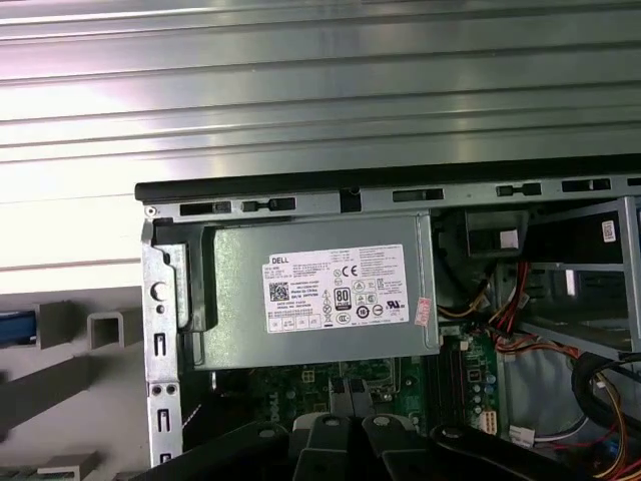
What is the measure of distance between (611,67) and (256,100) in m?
0.346

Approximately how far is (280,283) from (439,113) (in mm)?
259

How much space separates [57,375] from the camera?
1.041ft

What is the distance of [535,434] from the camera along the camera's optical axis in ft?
1.181

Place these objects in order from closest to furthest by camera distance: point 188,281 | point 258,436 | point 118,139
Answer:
point 258,436, point 188,281, point 118,139

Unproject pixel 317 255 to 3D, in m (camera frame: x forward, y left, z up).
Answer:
(0.215, 0.001, -0.005)

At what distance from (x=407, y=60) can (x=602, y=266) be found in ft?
0.835

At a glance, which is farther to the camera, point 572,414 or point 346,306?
point 572,414

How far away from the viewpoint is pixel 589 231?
0.248 meters

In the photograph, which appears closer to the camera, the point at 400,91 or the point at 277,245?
the point at 277,245

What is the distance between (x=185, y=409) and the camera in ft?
0.667

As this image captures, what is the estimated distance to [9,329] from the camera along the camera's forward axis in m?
0.301

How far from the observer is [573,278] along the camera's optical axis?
1.180 feet

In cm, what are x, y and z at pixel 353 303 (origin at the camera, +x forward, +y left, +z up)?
(21.5, -1.8, -3.1)

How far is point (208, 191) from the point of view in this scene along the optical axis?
8.07 inches

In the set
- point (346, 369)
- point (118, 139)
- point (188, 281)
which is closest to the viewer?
point (188, 281)

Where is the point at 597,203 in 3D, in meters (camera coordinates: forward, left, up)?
(0.240, -0.169, 0.026)

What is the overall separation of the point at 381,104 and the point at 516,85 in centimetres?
13.3

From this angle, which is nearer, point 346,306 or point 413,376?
point 346,306

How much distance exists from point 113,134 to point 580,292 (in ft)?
1.512

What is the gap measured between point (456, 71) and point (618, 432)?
1.123 ft

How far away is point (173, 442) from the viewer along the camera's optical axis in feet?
0.643

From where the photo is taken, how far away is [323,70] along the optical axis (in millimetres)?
380
